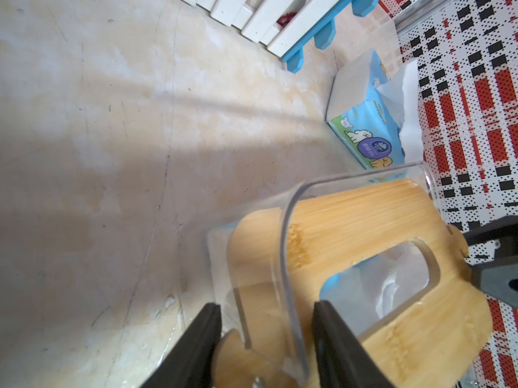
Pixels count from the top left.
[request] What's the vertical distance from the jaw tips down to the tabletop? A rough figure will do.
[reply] 7 centimetres
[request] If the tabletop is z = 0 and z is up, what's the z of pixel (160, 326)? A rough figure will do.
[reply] 0 centimetres
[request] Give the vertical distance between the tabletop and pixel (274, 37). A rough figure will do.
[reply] 2 centimetres
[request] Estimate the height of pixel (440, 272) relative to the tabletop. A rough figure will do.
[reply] 11 centimetres
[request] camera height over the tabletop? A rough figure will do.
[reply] 15 centimetres
